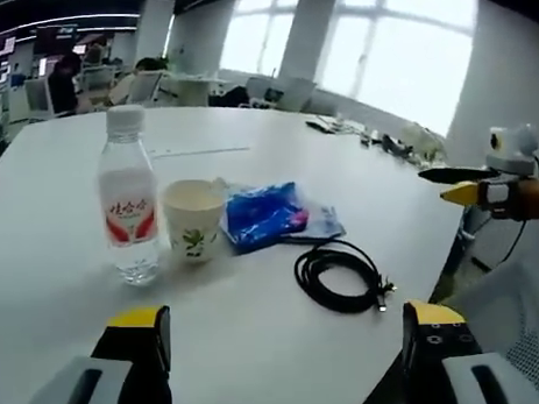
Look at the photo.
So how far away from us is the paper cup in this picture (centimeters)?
approximately 23.6 centimetres
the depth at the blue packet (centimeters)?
approximately 36.1 centimetres
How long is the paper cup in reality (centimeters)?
approximately 9.8 centimetres
